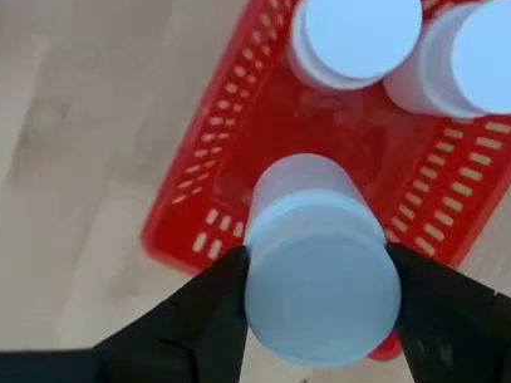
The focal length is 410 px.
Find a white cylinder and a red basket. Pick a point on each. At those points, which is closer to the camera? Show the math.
White cylinder: pixel (324, 284), depth ≈ 8.9 cm
Red basket: pixel (432, 167), depth ≈ 18.9 cm
Compare the depths: 8.9 < 18.9
Closer to the camera: white cylinder
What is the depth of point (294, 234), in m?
0.089
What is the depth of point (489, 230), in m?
0.210
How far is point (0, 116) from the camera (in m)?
0.194
